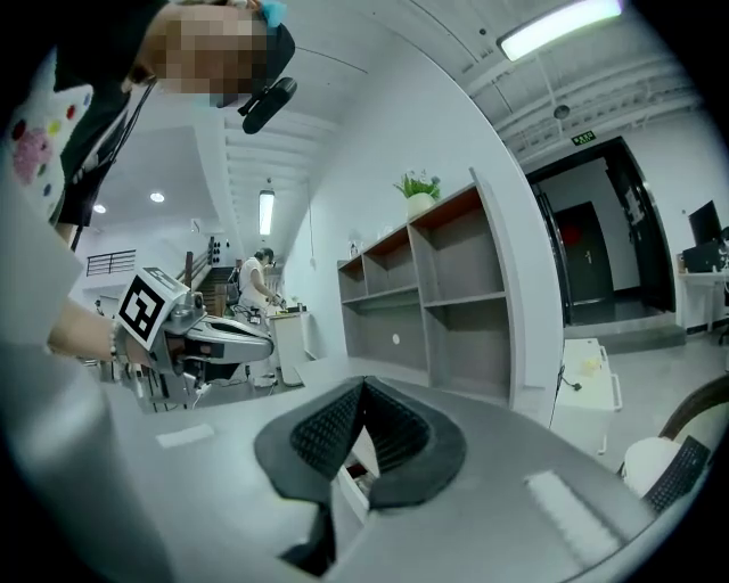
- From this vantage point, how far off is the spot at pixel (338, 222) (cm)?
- 133.5cm
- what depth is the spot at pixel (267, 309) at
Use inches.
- 66.4in
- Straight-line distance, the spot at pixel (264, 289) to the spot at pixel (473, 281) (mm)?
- 1740mm
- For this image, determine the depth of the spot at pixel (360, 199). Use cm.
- 104.5cm
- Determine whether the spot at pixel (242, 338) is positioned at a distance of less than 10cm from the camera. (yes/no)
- no
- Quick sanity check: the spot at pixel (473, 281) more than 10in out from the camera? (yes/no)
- yes
